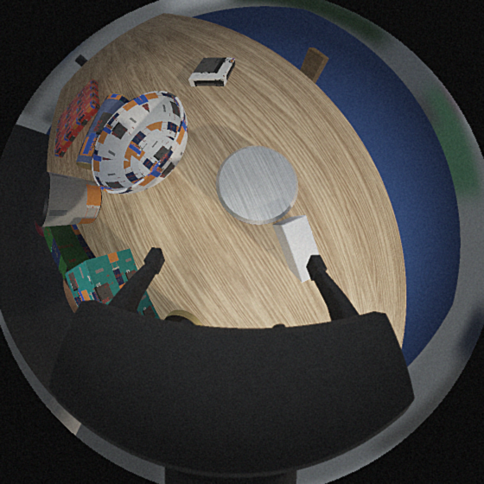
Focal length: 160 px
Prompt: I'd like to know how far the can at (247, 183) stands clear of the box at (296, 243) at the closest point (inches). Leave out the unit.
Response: 0.2

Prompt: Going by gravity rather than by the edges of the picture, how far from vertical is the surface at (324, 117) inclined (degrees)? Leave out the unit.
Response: 90

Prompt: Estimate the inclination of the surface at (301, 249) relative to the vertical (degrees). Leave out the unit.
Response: 90

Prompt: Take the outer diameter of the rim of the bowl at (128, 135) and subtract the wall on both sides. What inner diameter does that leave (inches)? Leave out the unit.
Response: 4.8

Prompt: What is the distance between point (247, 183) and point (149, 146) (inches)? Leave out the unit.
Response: 6.3

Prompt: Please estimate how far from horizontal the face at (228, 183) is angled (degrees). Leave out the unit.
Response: 0

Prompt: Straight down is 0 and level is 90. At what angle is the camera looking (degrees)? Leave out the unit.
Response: 7

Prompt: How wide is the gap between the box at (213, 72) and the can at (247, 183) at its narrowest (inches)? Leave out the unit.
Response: 5.5

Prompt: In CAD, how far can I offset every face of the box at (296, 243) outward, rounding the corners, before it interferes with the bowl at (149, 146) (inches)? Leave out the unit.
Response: 4.7

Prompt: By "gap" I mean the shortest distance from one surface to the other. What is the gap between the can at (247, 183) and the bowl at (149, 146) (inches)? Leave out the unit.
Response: 1.7

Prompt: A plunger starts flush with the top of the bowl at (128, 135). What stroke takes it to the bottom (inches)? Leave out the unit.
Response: 2.6

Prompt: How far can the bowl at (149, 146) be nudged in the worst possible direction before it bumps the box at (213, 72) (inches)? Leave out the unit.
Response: 3.3

